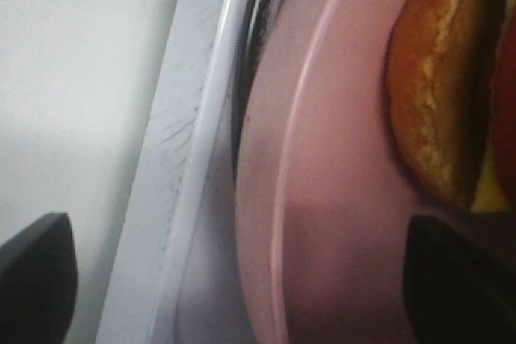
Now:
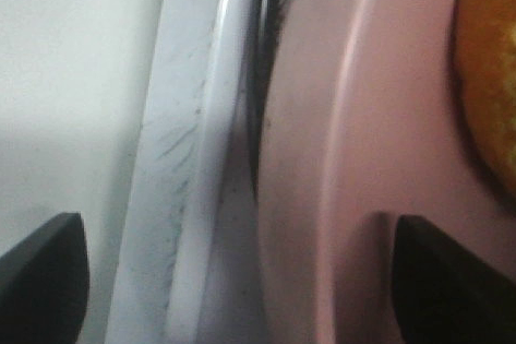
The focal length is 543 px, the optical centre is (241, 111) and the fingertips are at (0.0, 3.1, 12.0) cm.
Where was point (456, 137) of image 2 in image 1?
[385, 140]
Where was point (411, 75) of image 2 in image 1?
[353, 92]
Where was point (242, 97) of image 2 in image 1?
[229, 101]
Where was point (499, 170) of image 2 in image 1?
[413, 166]
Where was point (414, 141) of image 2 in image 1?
[352, 141]
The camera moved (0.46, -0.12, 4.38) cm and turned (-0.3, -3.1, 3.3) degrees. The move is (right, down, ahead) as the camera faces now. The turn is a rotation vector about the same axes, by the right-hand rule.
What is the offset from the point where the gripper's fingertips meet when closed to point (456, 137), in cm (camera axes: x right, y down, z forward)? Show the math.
Same point in image 1: (385, 140)
Lens distortion: small
Without the rotation = (385, 140) rotated by (0.3, 3.1, -3.3) degrees = (418, 128)
Parallax in x = 418 - 456 = -38 px
Pixels from centre = 418 - 241 = 177 px
Depth = (focal length * move right - pixels from centre * move ahead) / parallax = (543 * 0.46 - 177 * 4.38) / (-38) = (249.78 - 775.26) / (-38) = -525.48 / (-38) = 13.8 cm
Right of the camera = (x - centre x) * depth / focal length = (456 - 241) * 13.8 / 543 = 5.5 cm
Down from the camera = (y - centre y) * depth / focal length = (137 - 111) * 13.8 / 543 = 0.7 cm
From the fingertips = (right, down, depth) - fingertips = (5.5, 0.7, 13.8) - (0.0, 3.1, 12.0) = (5.5, -2.4, 1.8) cm
Between the fingers? no
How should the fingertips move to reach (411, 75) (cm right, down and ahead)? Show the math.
Same point in image 1: (353, 92)
Lens distortion: small
Without the rotation = (353, 92) rotated by (0.3, 3.1, -3.3) degrees = (383, 82)
Parallax in x = 383 - 411 = -28 px
Pixels from centre = 383 - 241 = 142 px
Depth = (focal length * move right - pixels from centre * move ahead) / parallax = (543 * 0.46 - 142 * 4.38) / (-28) = (249.78 - 621.96) / (-28) = -372.18 / (-28) = 13.3 cm
Right of the camera = (x - centre x) * depth / focal length = (411 - 241) * 13.3 / 543 = 4.2 cm
Down from the camera = (y - centre y) * depth / focal length = (75 - 111) * 13.3 / 543 = -0.9 cm
From the fingertips = (right, down, depth) - fingertips = (4.2, -0.9, 13.3) - (0.0, 3.1, 12.0) = (4.2, -4.0, 1.3) cm
Between the fingers? no
